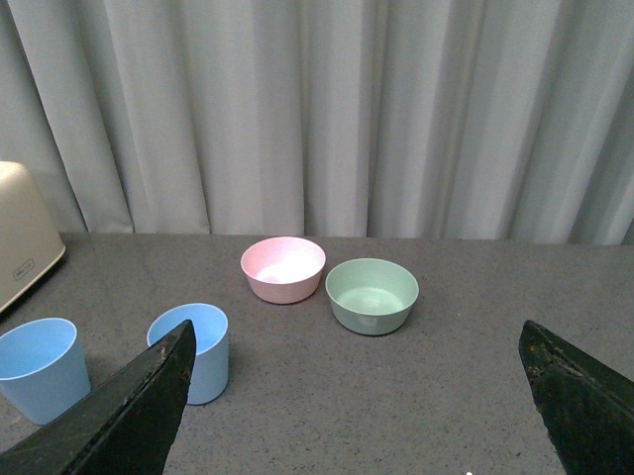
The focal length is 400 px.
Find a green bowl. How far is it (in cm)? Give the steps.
Location: (372, 292)
Edge pixels: (329, 296), (417, 296)
Apparent size = 417 - 329 = 88 px
Actual size ≈ 11.6 cm
Depth = focal length * actual size / apparent size = 400 * 11.6 / 88 = 52.7 cm
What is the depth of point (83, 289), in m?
0.58
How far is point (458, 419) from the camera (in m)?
0.39
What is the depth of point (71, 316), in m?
0.53
